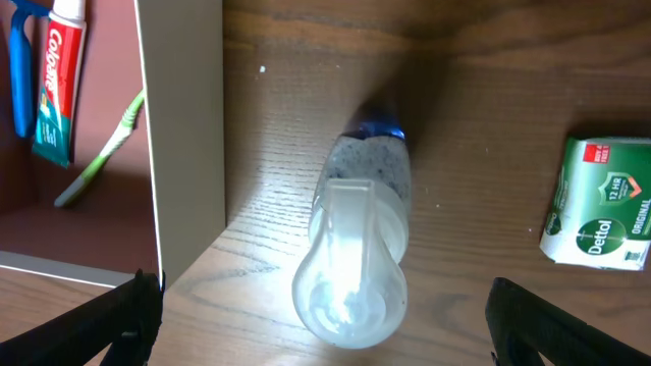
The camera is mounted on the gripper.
What depth would a depth sensor at the camera report for the container wall at (188, 133)?

About 0.205 metres.

camera to the bottle at (357, 255) distance pls

About 0.090 metres.

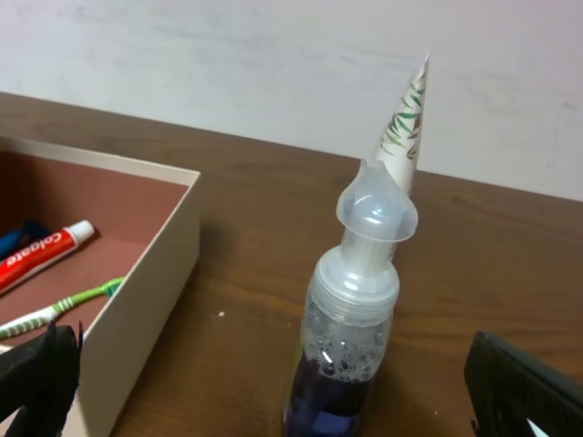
What depth would a depth sensor at the camera report for point (496, 213)?

About 0.533 metres.

camera to point (398, 404) distance pls

About 0.279 metres.

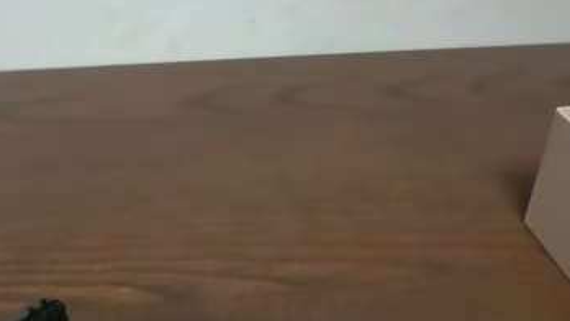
What depth would a depth sensor at the camera report for point (43, 131)?

About 0.484 metres.

camera to point (22, 141) distance pls

About 0.472 metres.

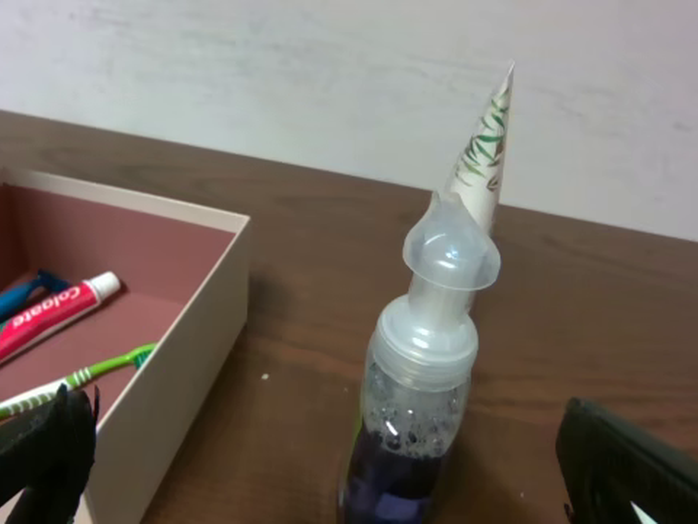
What depth would a depth sensor at the camera report for the container wall at (205, 335)?

About 0.261 metres.

camera to point (330, 146) distance pls

About 0.592 metres.

